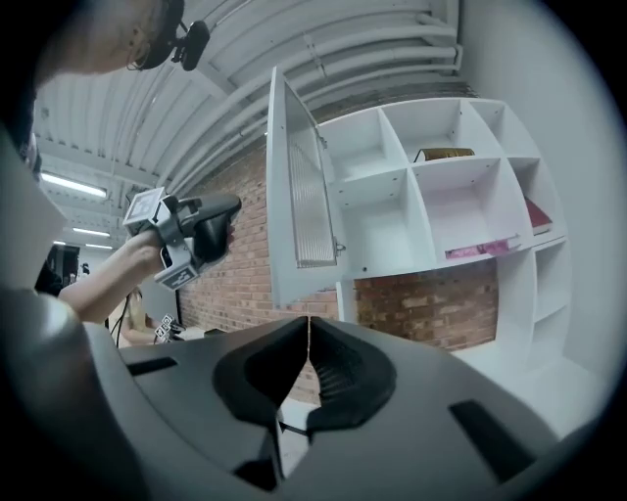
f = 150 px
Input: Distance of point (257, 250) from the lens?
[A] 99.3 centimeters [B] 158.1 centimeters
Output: A
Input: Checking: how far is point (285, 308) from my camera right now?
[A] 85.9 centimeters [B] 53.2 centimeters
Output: A
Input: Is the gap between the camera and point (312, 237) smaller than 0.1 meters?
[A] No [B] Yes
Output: A
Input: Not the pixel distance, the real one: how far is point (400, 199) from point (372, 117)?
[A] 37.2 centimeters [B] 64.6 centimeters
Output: A
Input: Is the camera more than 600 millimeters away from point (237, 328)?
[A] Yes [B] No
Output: A
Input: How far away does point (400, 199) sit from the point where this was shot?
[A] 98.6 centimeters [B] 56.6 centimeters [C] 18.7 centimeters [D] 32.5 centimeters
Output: B
